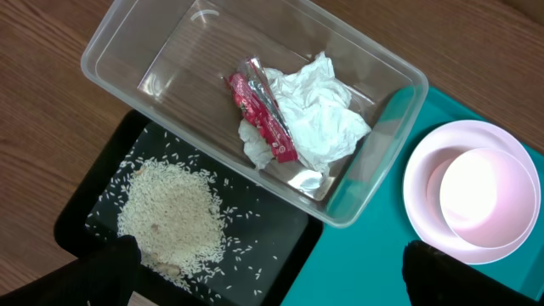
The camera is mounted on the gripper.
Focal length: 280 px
Along the line the hand is pointing, how far ahead of the fingertips does the red wrapper lie? Answer: 9.4 inches
What's the straight-line gap from fingertip to the black tray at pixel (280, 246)? Answer: 11.0 inches
The red wrapper left of the gripper? Reply YES or NO. Answer: YES
